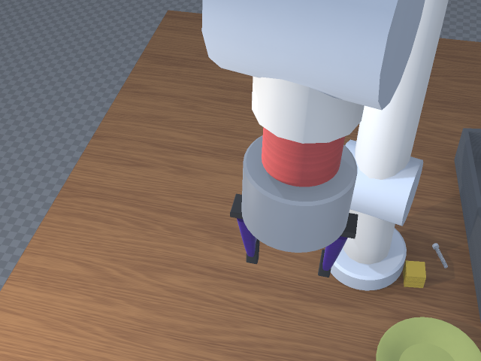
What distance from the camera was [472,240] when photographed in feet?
3.137

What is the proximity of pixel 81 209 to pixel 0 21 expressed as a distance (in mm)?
1939

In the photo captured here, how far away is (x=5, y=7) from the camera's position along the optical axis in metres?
2.770

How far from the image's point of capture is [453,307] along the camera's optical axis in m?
0.907

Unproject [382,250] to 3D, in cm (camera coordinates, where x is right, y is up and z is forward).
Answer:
(20.5, -10.1, 90.7)

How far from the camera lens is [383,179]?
79.8 centimetres

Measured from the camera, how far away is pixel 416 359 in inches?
33.54

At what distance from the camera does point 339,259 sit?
0.931 metres

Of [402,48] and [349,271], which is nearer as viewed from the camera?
[402,48]

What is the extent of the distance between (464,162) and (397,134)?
0.329 m

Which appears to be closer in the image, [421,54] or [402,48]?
[402,48]

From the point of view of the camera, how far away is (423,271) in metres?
0.919

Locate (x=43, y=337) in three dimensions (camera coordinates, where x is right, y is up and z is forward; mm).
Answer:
(-282, -225, 906)

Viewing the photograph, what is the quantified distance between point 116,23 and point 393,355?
6.987ft

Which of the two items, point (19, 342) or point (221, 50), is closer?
point (221, 50)

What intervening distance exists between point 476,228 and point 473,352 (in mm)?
188

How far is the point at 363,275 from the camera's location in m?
0.910
